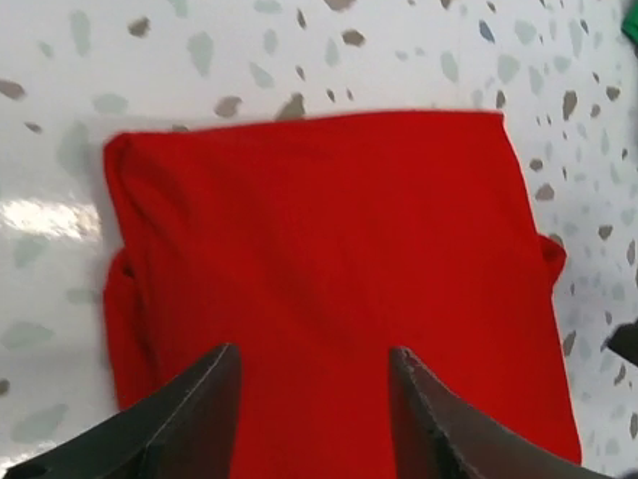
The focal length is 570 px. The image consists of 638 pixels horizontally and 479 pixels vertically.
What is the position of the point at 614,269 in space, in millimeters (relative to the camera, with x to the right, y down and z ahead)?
(227, 23, 421)

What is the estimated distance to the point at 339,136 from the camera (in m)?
0.282

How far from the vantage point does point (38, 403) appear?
0.215m

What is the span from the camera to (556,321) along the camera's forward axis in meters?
0.382

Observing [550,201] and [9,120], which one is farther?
[550,201]

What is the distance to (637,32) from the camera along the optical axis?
0.432 m

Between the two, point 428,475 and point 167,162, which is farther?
point 167,162

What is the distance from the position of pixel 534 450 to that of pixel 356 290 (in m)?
0.200

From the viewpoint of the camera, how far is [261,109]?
0.268 metres

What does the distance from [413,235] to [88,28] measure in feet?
0.585

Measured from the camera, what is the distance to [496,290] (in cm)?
33.2

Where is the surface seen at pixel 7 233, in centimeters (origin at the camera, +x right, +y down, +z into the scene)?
(-11.5, -0.2, 21.3)

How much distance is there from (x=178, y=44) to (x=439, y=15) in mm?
161

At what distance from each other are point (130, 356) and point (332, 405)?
0.100 m

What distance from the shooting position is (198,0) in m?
0.254

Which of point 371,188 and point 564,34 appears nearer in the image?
point 371,188

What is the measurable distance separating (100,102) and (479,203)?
0.208 meters

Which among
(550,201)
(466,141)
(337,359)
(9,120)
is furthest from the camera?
(550,201)

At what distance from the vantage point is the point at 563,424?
14.20 inches

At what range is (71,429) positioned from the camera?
8.69 inches

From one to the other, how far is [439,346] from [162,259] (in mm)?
159

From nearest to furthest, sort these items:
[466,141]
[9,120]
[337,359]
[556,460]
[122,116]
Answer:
[556,460] < [9,120] < [122,116] < [337,359] < [466,141]

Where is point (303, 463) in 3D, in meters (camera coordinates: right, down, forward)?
(-0.007, 0.105, 0.260)
